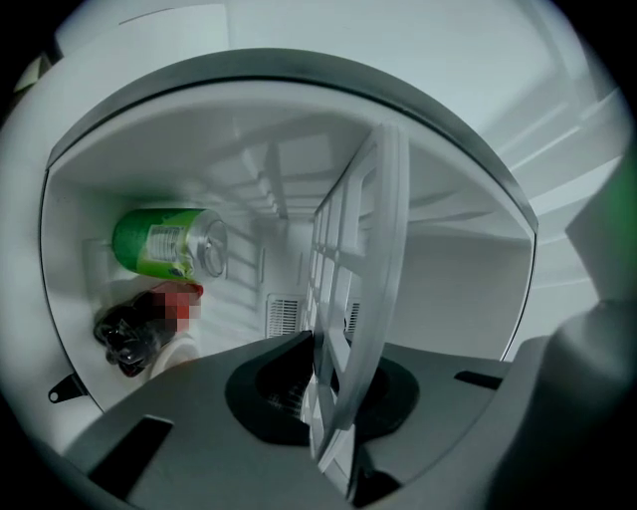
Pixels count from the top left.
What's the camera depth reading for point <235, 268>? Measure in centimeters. Maybe 22.7 centimetres.
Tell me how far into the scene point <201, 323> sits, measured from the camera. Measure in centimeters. Looks like 22.2 centimetres.
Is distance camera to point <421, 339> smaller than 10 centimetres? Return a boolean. False
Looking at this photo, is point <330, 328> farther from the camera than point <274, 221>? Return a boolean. False
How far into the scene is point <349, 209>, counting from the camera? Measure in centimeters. The depth is 7.3 centimetres.
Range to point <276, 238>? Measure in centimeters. Its depth is about 22.2 centimetres.
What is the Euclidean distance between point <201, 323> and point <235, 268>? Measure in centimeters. 13.0 centimetres or so.
